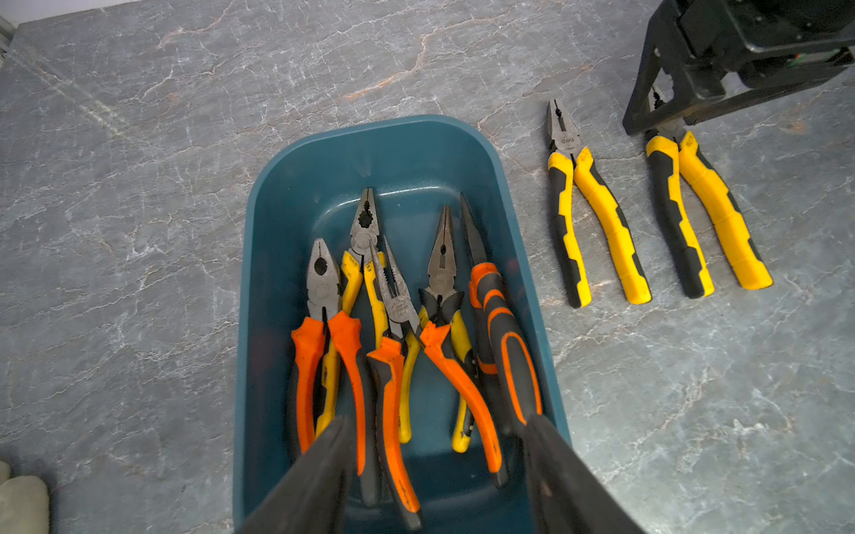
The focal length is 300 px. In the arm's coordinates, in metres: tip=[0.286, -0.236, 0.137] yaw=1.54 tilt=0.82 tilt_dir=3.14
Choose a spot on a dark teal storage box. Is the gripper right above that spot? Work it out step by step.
Dark teal storage box: at (370, 134)
Where the gripper would land: (437, 403)
Gap right in the picture ≈ -0.043 m
Gap up in the picture ≈ 0.166 m
Picture right, in the arm's axes = (cos(yaw), sin(yaw)) = (cos(1.54), sin(1.54)) = (0.031, 1.000)
Picture up, in the arm's axes = (-sin(yaw), cos(yaw)) = (-1.000, 0.031)
Move = gap right × picture right + gap up × picture up = -0.043 × (0.031, 1.000) + 0.166 × (-1.000, 0.031) = (-0.167, -0.038) m
Target = tip + move = (0.286, -0.236) + (-0.167, -0.038) = (0.119, -0.274) m
Length of the move = √((-0.167)² + (-0.038)²) = 0.171 m
Lined up (within 0.02 m)? 0.171 ≥ 0.02, so no
